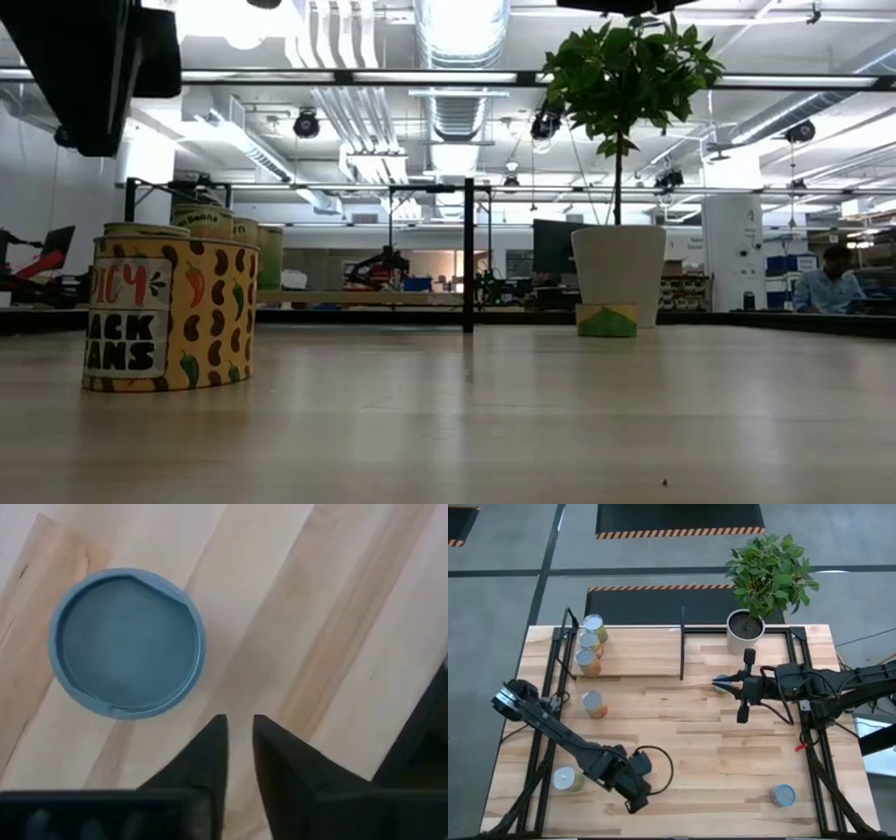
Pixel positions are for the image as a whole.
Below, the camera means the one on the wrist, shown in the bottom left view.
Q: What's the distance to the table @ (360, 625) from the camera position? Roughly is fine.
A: roughly 21 cm
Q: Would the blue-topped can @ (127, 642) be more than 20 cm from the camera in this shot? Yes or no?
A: no
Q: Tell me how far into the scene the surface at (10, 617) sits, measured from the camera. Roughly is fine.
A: roughly 17 cm
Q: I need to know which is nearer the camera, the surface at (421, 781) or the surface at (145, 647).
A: the surface at (145, 647)
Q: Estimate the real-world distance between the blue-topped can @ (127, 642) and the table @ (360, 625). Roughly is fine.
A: roughly 16 cm
